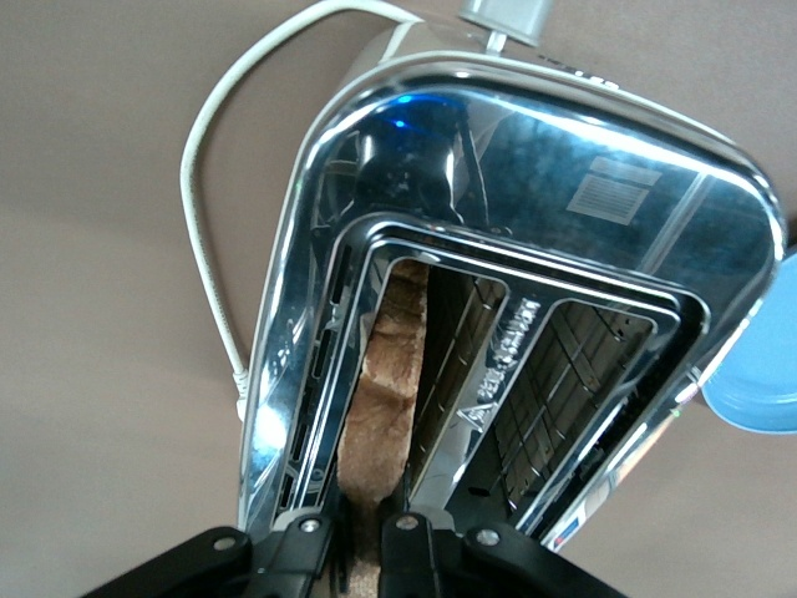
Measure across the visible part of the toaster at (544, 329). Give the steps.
Real span ~ 15.2 cm
Edges: (271, 264), (711, 370)
Apparent span = sqrt((711 - 271)**2 + (370 - 264)**2) = 453 px
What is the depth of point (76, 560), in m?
0.536
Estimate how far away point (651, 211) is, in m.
0.129
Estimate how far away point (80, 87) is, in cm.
27.6
